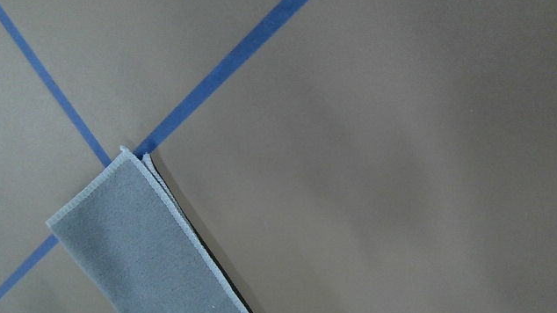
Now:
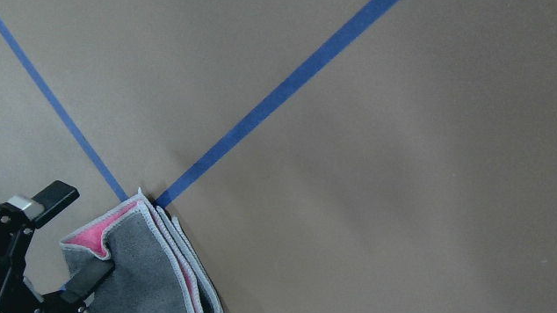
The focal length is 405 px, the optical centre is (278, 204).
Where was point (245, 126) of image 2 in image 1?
[233, 61]
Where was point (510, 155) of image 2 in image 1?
[537, 85]
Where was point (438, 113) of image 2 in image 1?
[456, 38]
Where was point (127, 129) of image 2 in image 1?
[101, 70]
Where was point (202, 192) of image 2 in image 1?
[184, 140]
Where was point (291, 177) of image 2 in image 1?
[284, 120]
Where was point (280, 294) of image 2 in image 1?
[270, 255]
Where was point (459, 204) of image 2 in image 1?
[474, 146]
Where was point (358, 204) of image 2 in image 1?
[359, 149]
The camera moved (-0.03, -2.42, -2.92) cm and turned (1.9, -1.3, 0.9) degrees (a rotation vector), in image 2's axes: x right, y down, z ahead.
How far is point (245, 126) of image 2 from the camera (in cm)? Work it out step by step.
Same point in image 1: (233, 61)
Lens distortion: small
With the camera's turn undone = (233, 61) rotated by (-1.9, 1.3, -0.9) degrees = (241, 77)
Shift in y = 77 - 126 = -49 px
Pixels from centre = 77 - 204 = -127 px
Depth = (focal length * move down - pixels from centre * move ahead) / shift = (405 * (-2.42) - (-127) * (-2.92)) / (-49) = (-980.1 - 370.84) / (-49) = -1350.94 / (-49) = 27.6 cm
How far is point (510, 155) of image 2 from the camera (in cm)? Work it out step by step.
Same point in image 1: (537, 85)
Lens distortion: small
With the camera's turn undone = (537, 85) rotated by (-1.9, 1.3, -0.9) degrees = (546, 94)
Shift in y = 94 - 155 = -61 px
Pixels from centre = 94 - 204 = -110 px
Depth = (focal length * move down - pixels from centre * move ahead) / shift = (405 * (-2.42) - (-110) * (-2.92)) / (-61) = (-980.1 - 321.2) / (-61) = -1301.3 / (-61) = 21.3 cm
